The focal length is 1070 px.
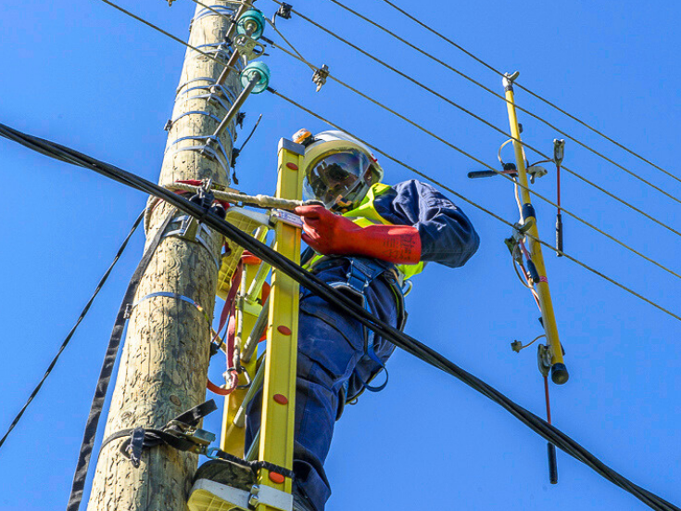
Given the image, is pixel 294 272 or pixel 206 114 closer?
pixel 294 272

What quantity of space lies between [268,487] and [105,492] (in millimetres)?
512

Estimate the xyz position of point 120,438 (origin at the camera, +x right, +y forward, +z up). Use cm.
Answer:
(-71, 352, -60)

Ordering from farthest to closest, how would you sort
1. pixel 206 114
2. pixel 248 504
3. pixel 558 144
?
pixel 558 144 → pixel 206 114 → pixel 248 504

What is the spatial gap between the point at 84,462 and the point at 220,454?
0.44 meters

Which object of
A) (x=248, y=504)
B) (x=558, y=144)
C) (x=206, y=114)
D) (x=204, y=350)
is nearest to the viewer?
(x=248, y=504)

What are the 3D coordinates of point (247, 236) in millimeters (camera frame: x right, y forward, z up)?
(-323, 3747, 65)

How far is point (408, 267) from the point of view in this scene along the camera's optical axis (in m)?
5.19

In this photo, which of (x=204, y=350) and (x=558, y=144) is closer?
(x=204, y=350)

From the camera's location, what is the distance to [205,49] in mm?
5281

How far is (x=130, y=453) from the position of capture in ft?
11.3

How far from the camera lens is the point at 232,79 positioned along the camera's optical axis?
16.9 ft

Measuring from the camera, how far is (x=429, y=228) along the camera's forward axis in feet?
16.3

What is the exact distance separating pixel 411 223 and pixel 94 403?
216cm

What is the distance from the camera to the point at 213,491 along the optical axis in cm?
335

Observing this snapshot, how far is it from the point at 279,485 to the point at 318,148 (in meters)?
2.27

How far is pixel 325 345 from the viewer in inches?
168

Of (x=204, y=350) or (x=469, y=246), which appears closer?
(x=204, y=350)

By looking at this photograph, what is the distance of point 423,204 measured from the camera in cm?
524

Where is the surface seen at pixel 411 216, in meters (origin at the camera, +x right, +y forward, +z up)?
(0.36, 5.35, 0.20)

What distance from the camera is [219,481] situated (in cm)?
341

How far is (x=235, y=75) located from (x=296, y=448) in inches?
81.9

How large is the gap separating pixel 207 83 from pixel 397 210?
1.16 meters
